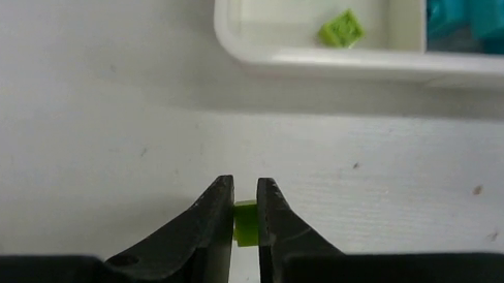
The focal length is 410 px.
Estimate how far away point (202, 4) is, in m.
0.21
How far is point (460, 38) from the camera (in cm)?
21.5
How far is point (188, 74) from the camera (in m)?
0.21
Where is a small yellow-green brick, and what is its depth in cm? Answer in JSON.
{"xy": [342, 32], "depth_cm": 20.1}
